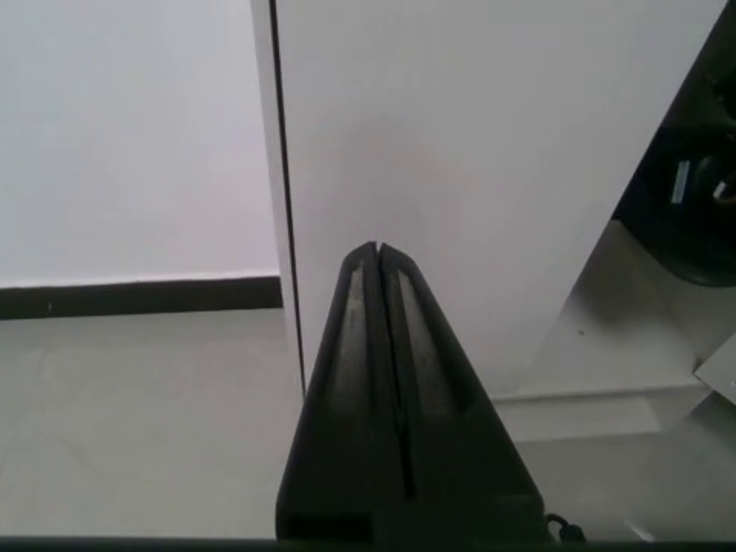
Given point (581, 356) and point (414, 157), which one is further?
point (581, 356)

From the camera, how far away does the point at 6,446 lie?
46.2 cm

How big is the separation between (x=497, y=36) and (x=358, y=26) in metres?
0.056

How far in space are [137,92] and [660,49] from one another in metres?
0.362

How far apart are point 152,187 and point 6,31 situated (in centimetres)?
15.8

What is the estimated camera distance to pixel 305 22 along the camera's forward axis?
0.186 meters

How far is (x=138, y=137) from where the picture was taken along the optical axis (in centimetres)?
42.0

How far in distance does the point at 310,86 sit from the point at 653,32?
14.2 cm

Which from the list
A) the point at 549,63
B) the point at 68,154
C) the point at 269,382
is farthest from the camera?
the point at 269,382

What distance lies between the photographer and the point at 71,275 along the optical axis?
512mm

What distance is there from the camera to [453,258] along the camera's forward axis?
29.0 cm

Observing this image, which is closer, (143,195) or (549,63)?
(549,63)

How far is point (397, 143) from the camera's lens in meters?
0.231

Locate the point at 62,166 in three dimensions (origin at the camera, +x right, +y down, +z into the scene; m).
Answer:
(-0.277, -0.099, 0.430)

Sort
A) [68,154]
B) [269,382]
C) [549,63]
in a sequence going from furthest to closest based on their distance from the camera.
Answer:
[269,382] → [68,154] → [549,63]

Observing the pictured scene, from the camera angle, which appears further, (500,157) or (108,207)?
(108,207)

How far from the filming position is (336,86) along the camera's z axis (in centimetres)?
20.6

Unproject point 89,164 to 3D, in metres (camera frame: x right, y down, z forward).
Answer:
(-0.252, -0.101, 0.432)

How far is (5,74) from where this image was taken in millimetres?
372

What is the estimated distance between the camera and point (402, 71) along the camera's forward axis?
0.206 meters

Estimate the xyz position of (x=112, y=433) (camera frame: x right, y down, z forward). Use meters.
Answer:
(-0.257, 0.158, 0.480)

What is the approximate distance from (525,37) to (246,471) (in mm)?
427

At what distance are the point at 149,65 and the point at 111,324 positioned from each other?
30.9 centimetres
